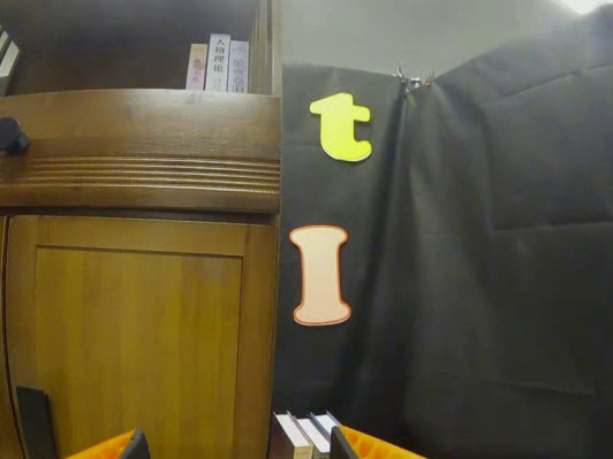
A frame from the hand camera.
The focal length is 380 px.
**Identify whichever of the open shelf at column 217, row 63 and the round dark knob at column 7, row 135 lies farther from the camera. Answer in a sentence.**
Of the open shelf at column 217, row 63 and the round dark knob at column 7, row 135, the camera is farther from the open shelf.

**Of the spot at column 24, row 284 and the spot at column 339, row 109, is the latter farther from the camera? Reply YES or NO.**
YES

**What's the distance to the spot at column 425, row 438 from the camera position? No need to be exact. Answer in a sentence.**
Measured from the camera, the spot at column 425, row 438 is 28 in away.

